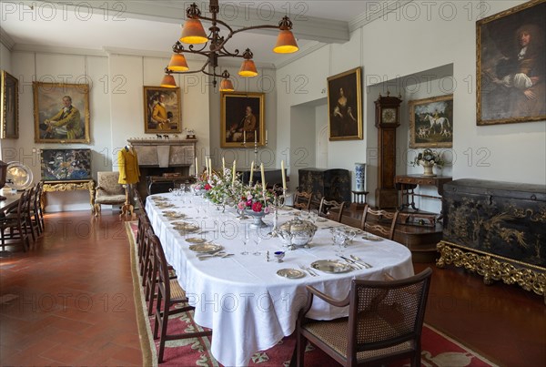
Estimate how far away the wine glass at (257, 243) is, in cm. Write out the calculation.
Opposite edges: (256, 228), (256, 255)
Actual span ≈ 20.9 cm
Span in pixels = 255 - 228 = 27 px
Focal length ≈ 400 px
Depth = focal length * actual span / span in pixels = 400 * 20.9 / 27 = 309.6 cm
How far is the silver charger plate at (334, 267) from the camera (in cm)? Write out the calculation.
Opposite edges: (310, 266), (353, 268)
Actual span ≈ 25.5 cm
Span in pixels = sqrt((353 - 310)^2 + (268 - 266)^2) = 43 px
Depth = focal length * actual span / span in pixels = 400 * 25.5 / 43 = 237.2 cm
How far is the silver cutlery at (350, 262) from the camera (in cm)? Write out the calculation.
Opposite edges: (338, 255), (365, 268)
Actual span ≈ 18.8 cm
Span in pixels = sqrt((365 - 338)^2 + (268 - 255)^2) = 30 px
Depth = focal length * actual span / span in pixels = 400 * 18.8 / 30 = 250.7 cm
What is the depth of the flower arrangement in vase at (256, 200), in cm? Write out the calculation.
Opposite edges: (236, 201), (273, 201)
Actual span ≈ 32.9 cm
Span in pixels = 273 - 236 = 37 px
Depth = focal length * actual span / span in pixels = 400 * 32.9 / 37 = 355.7 cm
